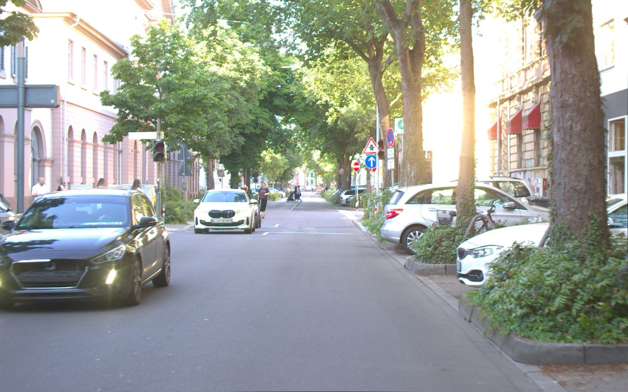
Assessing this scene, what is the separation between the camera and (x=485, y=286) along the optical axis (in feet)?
46.7

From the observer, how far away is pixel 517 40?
4728 cm

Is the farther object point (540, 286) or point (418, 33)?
point (418, 33)

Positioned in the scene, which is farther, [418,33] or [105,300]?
[418,33]

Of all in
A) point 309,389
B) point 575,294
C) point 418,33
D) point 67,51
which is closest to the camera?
point 309,389

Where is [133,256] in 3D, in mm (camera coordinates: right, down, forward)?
(-2166, 777, 13581)

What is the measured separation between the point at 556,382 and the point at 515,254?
11.2 feet

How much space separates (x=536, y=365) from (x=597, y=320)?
0.65 metres

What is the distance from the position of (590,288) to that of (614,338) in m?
0.59

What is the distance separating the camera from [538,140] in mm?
43186

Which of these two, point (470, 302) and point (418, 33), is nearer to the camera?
point (470, 302)

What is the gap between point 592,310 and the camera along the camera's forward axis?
9.54 metres

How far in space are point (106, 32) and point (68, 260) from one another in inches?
1828

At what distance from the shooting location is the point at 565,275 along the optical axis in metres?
9.82

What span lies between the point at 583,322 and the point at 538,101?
34.5m

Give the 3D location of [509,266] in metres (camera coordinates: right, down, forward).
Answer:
(2.06, 0.77, 11.70)

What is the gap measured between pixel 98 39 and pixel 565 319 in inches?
2017

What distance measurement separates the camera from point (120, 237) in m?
13.9

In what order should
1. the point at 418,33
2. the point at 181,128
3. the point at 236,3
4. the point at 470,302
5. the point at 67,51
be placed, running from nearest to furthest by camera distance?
the point at 470,302, the point at 418,33, the point at 236,3, the point at 181,128, the point at 67,51

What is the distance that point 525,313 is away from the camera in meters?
9.87

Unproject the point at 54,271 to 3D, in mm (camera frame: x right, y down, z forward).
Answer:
(-3069, 947, 13339)

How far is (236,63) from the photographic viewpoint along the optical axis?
65793 millimetres

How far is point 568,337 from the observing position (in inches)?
368
